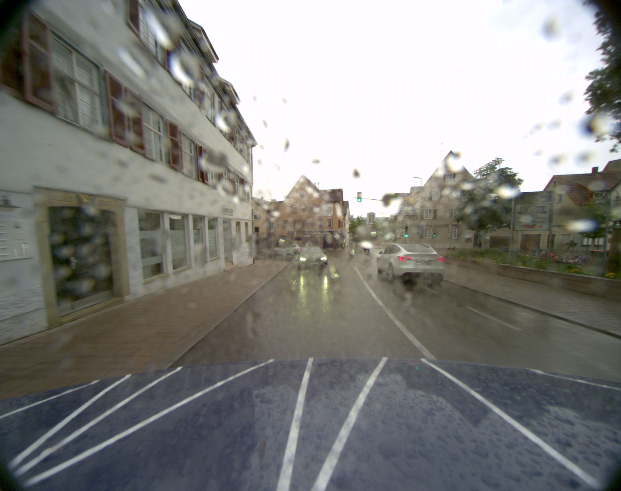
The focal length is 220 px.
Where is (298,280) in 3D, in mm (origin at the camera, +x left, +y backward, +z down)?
(570, -10357, 1653)

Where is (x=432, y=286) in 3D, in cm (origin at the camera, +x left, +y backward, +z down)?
(-401, -719, 135)

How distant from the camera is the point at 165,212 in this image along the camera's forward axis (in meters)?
7.11

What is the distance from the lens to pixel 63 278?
433cm

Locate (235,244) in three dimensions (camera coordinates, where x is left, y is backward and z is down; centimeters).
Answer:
(484, -1415, -3)

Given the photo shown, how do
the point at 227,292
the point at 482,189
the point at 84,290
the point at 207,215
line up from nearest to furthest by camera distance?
the point at 84,290 → the point at 227,292 → the point at 207,215 → the point at 482,189

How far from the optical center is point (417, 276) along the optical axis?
24.0 feet

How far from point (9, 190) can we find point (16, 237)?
0.74 metres

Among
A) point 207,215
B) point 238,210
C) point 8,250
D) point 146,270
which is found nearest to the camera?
point 8,250

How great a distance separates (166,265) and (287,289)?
4.18 meters

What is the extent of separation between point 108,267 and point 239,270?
28.8 ft

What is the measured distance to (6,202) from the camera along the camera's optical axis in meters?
3.40

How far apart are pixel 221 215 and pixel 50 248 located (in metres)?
7.78

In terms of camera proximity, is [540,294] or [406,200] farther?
[406,200]

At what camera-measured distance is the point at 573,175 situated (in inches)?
1317

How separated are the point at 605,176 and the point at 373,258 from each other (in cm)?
4043

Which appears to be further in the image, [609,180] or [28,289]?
[609,180]

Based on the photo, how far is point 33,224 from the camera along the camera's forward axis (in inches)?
147

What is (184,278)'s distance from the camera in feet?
27.0

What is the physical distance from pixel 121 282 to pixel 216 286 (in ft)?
10.9

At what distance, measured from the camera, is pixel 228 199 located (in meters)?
12.8

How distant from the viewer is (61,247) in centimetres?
434

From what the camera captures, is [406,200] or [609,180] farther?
[609,180]
